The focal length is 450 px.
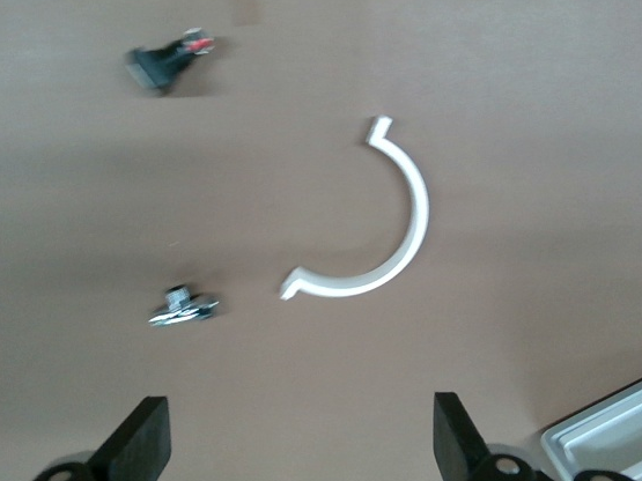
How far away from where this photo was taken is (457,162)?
424mm

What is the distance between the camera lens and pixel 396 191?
43.0 centimetres

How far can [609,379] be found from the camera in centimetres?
51.4

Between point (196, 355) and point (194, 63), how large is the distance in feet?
0.951

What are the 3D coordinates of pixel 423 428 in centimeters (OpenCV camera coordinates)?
(12.1, 22.0, 52.3)

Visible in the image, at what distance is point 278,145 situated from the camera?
0.411 m

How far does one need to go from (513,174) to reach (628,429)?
0.335 metres

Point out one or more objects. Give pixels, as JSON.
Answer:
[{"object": "white C-shaped ring", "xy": [413, 234]}]

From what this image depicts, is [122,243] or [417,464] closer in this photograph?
[122,243]

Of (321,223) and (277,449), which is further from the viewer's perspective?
(277,449)

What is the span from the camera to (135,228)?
1.408ft

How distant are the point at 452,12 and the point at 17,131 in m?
0.394

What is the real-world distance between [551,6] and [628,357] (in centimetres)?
39.4

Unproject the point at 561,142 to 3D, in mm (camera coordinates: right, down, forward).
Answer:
(232, -94, 422)

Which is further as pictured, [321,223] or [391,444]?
[391,444]

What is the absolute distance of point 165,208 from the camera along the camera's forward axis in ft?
1.394

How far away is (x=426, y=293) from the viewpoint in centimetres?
46.7

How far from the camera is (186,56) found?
363mm
